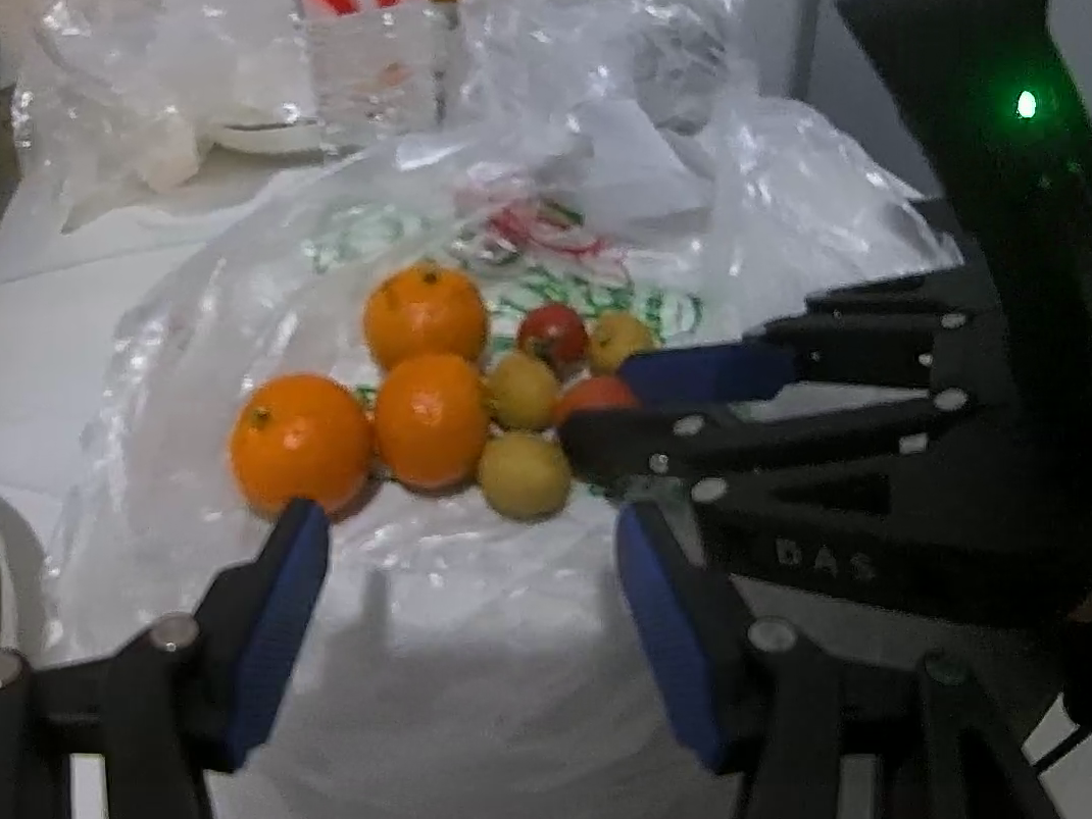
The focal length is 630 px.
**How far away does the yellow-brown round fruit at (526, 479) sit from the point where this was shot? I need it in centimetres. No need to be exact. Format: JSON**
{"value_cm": 17}

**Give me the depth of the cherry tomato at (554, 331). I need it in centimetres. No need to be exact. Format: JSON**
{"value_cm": 21}

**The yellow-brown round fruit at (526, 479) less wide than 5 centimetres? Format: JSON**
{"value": true}

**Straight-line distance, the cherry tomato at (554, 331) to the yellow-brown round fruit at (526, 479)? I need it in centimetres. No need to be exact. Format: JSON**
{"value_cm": 6}

